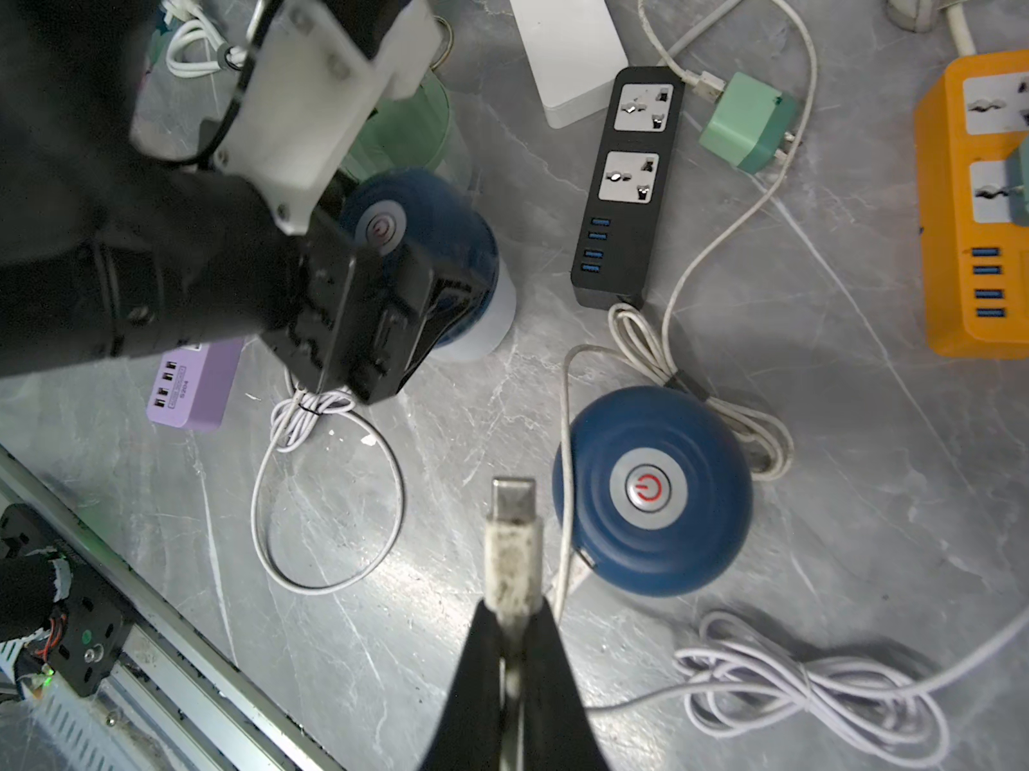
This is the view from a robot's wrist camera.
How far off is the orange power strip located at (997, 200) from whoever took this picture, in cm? roughly 22.8cm
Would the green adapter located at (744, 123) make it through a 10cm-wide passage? yes
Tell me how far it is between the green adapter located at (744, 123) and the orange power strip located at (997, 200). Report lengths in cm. roughly 13.4cm
